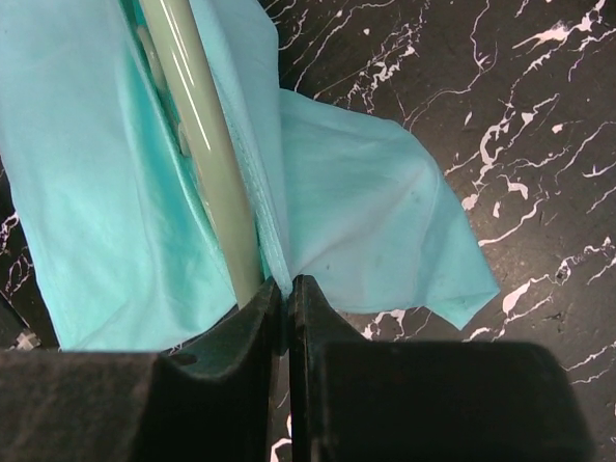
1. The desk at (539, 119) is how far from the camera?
~0.283 m.
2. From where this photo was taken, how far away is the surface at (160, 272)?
~0.344 m.
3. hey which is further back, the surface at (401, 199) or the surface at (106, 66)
The surface at (106, 66).
